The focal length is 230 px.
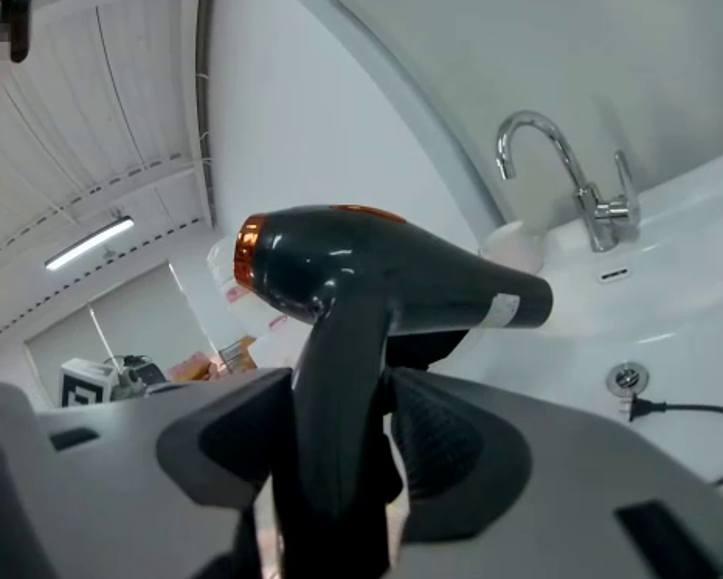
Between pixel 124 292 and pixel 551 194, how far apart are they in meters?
5.17

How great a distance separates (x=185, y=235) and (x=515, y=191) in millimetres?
4610

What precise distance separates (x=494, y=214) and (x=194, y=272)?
4.36 metres

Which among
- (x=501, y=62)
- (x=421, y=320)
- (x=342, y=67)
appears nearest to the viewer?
(x=421, y=320)

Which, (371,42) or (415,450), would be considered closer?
(415,450)

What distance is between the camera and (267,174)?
45.70 inches

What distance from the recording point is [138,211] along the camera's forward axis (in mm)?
2197

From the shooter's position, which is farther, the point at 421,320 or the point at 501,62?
the point at 501,62

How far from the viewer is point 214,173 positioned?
7.032 ft

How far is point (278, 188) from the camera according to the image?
114.1 centimetres

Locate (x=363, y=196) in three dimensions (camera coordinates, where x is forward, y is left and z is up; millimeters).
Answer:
(719, -11, 300)

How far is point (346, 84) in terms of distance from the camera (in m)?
0.51

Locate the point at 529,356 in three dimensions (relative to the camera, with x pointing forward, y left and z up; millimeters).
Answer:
(394, -312, -131)

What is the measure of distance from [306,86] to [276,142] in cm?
38.0

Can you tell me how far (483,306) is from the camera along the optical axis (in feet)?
0.44

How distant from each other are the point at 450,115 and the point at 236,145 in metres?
1.48

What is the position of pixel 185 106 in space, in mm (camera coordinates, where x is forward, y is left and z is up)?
(1239, 1429, 1465)

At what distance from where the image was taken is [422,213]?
593 mm

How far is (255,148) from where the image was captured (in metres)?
1.11

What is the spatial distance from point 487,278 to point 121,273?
4.90 metres

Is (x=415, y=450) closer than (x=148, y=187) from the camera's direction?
Yes

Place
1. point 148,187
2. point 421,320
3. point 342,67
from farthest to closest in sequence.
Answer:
point 148,187
point 342,67
point 421,320

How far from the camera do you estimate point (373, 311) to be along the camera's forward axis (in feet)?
0.37
